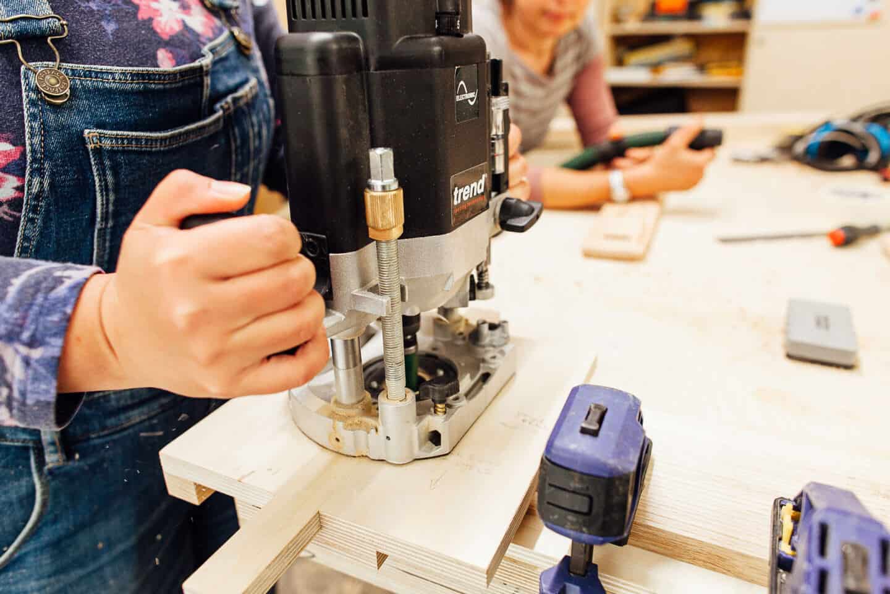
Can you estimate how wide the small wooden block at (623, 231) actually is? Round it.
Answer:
Approximately 8 cm
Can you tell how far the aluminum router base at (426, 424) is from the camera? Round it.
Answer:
Approximately 63 cm
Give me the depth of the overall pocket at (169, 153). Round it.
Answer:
Approximately 70 cm
